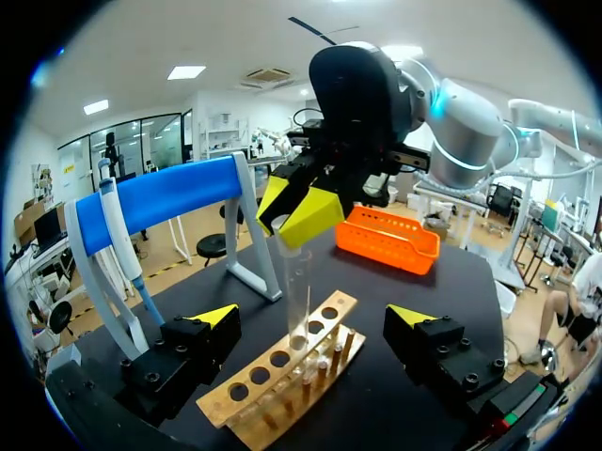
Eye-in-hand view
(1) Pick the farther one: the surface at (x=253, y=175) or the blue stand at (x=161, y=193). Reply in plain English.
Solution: That would be the surface at (x=253, y=175).
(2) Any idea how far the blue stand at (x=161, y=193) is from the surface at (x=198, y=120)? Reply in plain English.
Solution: Close to 4.79 metres.
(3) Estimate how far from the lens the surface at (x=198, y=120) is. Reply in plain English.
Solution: That's 3.50 metres.
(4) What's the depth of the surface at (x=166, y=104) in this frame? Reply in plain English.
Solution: Looks like 3.44 metres.
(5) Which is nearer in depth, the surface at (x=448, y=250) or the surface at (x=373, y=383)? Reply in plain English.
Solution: the surface at (x=373, y=383)
